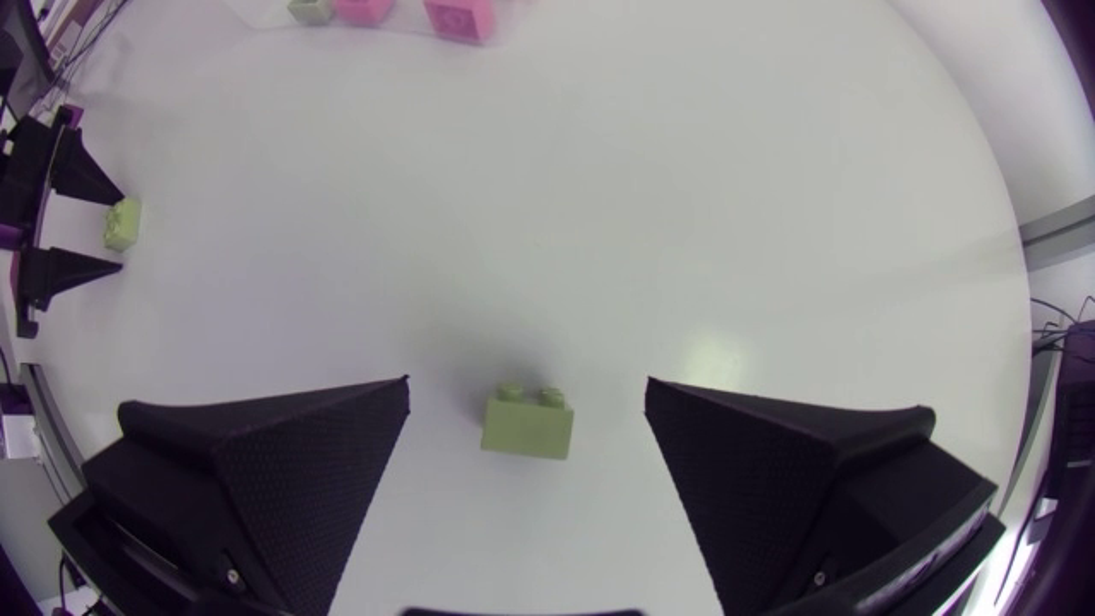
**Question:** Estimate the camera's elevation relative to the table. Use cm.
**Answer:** Around 16.8 cm

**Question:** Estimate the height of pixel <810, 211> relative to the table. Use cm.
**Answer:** Around 0.0 cm

